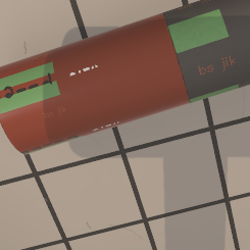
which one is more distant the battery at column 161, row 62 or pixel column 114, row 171 My answer is pixel column 114, row 171.
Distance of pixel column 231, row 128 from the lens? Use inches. I'd say 5.2 inches.
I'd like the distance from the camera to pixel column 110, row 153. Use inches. Approximately 5.2 inches.
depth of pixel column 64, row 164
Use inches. The camera is 5.3 inches from pixel column 64, row 164.
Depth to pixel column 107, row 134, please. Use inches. Its depth is about 5.1 inches.
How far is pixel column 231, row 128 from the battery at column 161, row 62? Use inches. approx 1.6 inches
